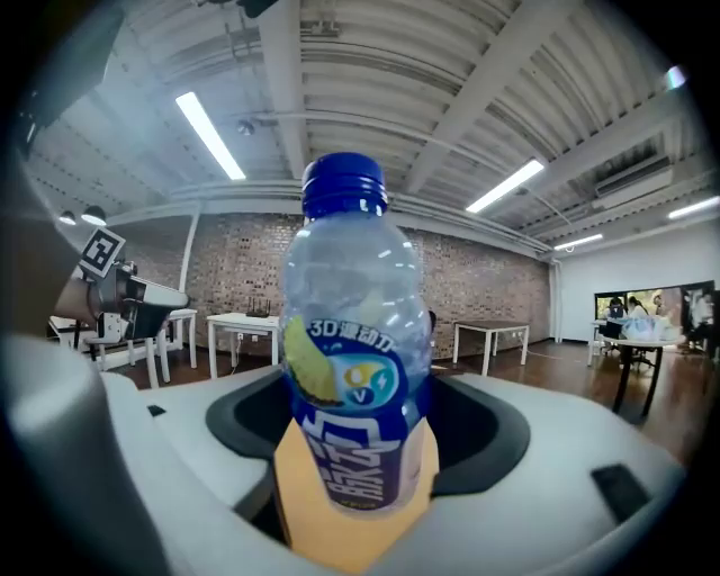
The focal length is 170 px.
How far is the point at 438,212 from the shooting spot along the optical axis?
2.646 metres

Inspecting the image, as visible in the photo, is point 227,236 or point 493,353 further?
point 493,353

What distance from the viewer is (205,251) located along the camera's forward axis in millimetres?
2371

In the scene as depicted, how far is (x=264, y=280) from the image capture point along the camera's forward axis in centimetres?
250.2

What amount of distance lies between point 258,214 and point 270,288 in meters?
1.343

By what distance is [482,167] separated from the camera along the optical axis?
74.60 inches

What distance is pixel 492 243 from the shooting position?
329.1 centimetres

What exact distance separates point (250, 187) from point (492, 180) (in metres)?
3.880

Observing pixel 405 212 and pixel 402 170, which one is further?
pixel 405 212

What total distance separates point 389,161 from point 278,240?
2.110m

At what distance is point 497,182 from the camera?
83.06 inches

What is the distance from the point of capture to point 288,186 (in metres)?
2.301

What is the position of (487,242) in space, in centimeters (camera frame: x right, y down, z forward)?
(285.5, -97.8, 326.2)

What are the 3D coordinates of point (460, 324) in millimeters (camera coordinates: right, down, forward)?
(1771, 679, 2732)

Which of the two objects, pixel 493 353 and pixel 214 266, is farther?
pixel 493 353

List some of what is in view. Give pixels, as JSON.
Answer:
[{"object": "clear plastic bottle", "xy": [351, 336]}]

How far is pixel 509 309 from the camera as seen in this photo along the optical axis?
3.259 meters

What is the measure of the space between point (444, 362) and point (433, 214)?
262.6 centimetres
